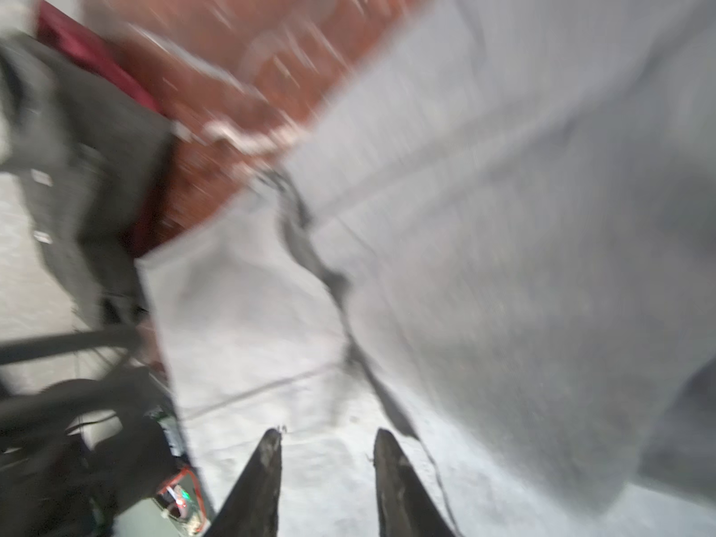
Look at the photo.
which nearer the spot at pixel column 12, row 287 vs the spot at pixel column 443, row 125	The spot at pixel column 443, row 125.
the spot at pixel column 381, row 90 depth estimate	15.5 centimetres.
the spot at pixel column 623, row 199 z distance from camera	11.4 centimetres.
